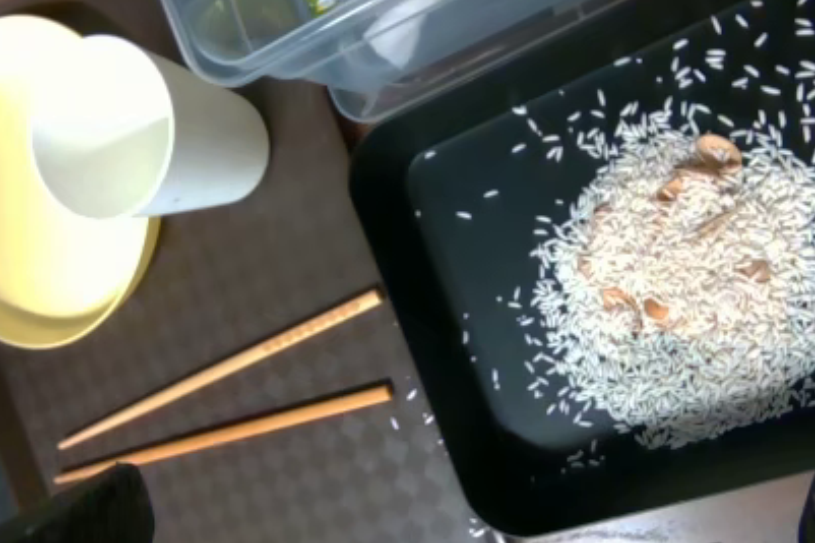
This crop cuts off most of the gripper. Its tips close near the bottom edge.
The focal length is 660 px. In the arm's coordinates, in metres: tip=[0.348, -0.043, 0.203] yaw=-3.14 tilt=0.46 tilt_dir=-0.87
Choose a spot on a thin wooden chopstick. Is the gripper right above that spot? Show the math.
Thin wooden chopstick: pixel (362, 304)
Where the gripper would land: (611, 325)
Error right in the picture ≈ -0.122 m
Error up in the picture ≈ 0.004 m
Picture right, in the arm's axes = (cos(yaw), sin(yaw)) = (cos(-3.14), sin(-3.14)) = (-1.000, -0.002)
Picture up, in the arm's axes = (-sin(yaw), cos(yaw)) = (0.002, -1.000)
Move = error right × picture right + error up × picture up = -0.122 × (-1.000, -0.002) + 0.004 × (0.002, -1.000) = (0.122, -0.004) m
Goal = tip + move = (0.348, -0.043) + (0.122, -0.004) = (0.470, -0.047) m
Distance to move = √(0.122² + (-0.004)²) = 0.122 m
Lined up (within 0.02 m)? 0.122 ≥ 0.02, so no
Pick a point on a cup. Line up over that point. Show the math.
Cup: pixel (151, 141)
Where the gripper would land: (611, 325)
Error right in the picture ≈ -0.202 m
Error up in the picture ≈ 0.080 m
Picture right, in the arm's axes = (cos(yaw), sin(yaw)) = (cos(-3.14), sin(-3.14)) = (-1.000, -0.002)
Picture up, in the arm's axes = (-sin(yaw), cos(yaw)) = (0.002, -1.000)
Move = error right × picture right + error up × picture up = -0.202 × (-1.000, -0.002) + 0.080 × (0.002, -1.000) = (0.202, -0.080) m
Goal = tip + move = (0.348, -0.043) + (0.202, -0.080) = (0.550, -0.123) m
Distance to move = √(0.202² + (-0.080)²) = 0.217 m
Lined up before moving (within 0.02 m)? 0.217 ≥ 0.02, so no
